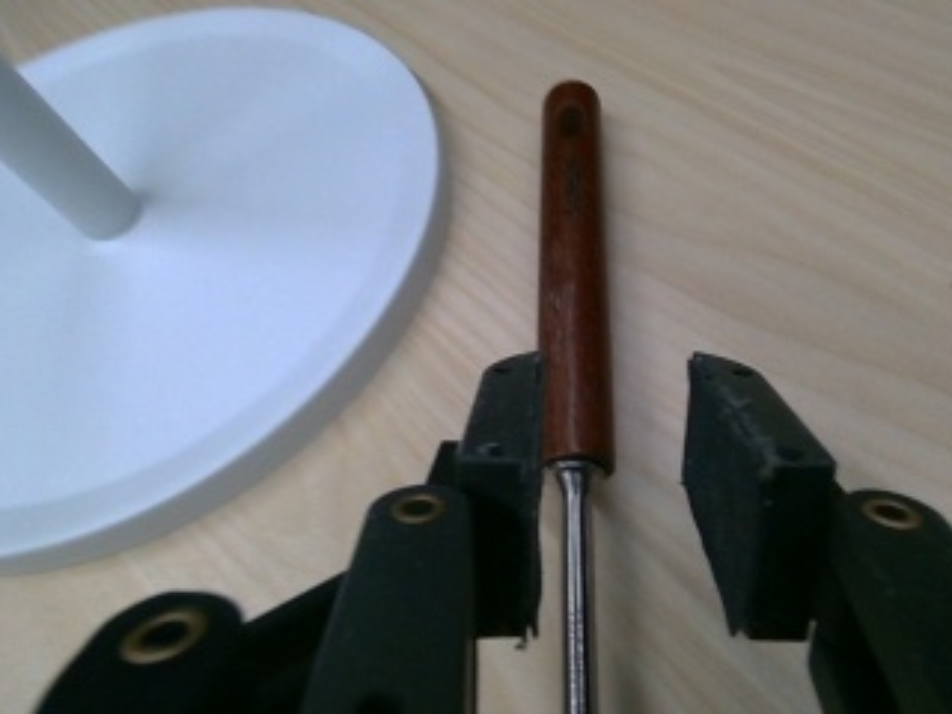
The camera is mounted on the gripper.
Prompt: I'm curious how wide the brown wooden handle near (578, 426) is. Answer in inches. Answer in JSON.
Response: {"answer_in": 0.7}

